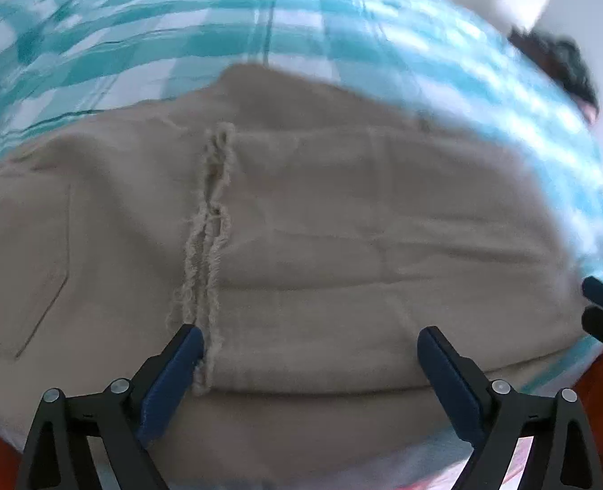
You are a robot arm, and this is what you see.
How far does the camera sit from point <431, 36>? About 15.1 inches from the camera.
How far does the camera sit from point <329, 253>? About 5.8 inches from the camera.
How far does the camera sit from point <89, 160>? About 6.1 inches from the camera.
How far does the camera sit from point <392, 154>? About 7.7 inches from the camera.
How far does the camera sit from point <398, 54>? About 12.2 inches from the camera.
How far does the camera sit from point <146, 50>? About 9.7 inches from the camera.
